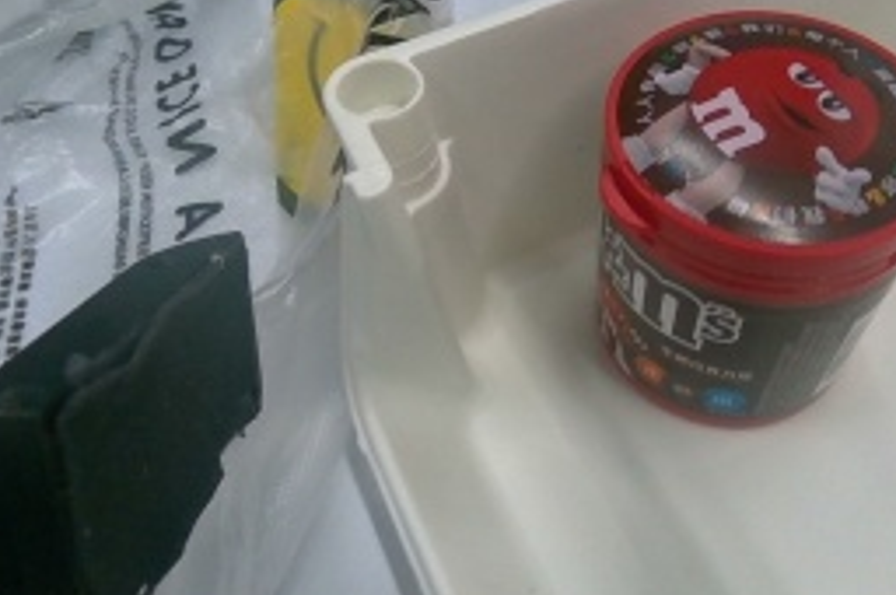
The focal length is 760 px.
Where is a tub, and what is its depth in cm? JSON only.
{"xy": [764, 222], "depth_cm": 12.9}
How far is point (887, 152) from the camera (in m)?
0.136
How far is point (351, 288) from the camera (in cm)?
14.8
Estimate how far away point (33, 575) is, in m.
0.054
